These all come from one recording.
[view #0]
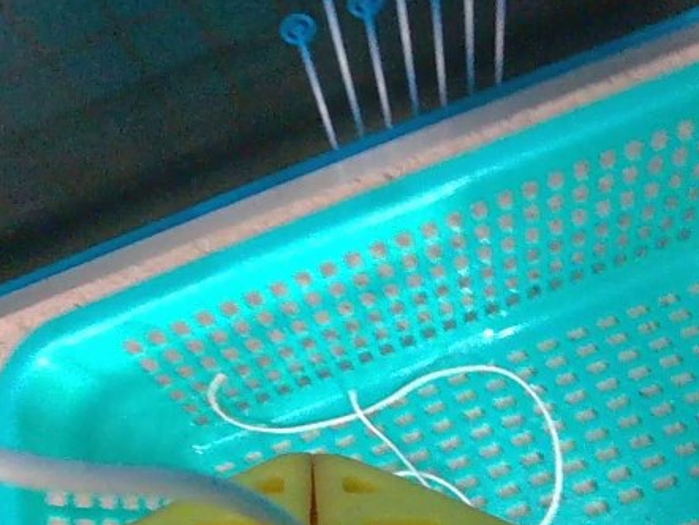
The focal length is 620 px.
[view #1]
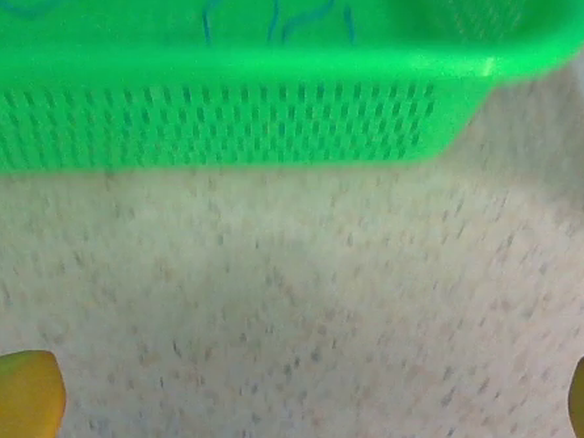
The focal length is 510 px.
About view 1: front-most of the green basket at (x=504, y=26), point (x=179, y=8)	the green basket at (x=504, y=26)
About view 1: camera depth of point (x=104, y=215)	245 millimetres
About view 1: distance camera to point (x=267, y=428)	192 millimetres
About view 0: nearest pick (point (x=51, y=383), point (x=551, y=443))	point (x=51, y=383)
